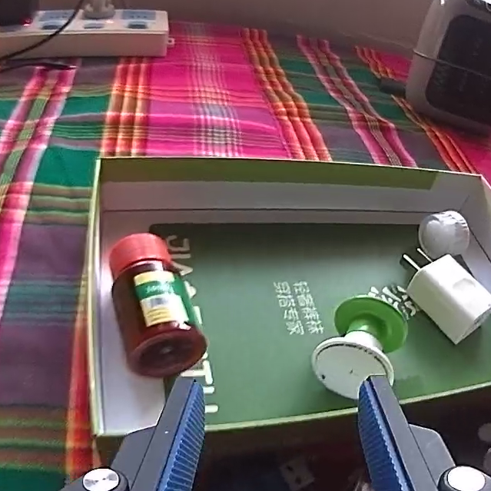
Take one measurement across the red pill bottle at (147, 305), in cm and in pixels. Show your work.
Physical size: about 2.8 cm
Opposite edges: (117, 318), (185, 291)
Size in pixels = sqrt((185 - 117)^2 + (318 - 291)^2) = 73 px
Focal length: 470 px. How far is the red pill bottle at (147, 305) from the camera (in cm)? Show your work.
Depth = focal length * physical size / size in pixels = 470 * 2.8 / 73 = 18.0 cm
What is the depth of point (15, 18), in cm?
35.2
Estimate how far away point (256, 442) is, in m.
0.15
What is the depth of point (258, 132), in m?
0.33
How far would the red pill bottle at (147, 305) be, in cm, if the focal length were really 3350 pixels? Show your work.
Depth = focal length * physical size / size in pixels = 3350 * 2.8 / 73 = 128.5 cm
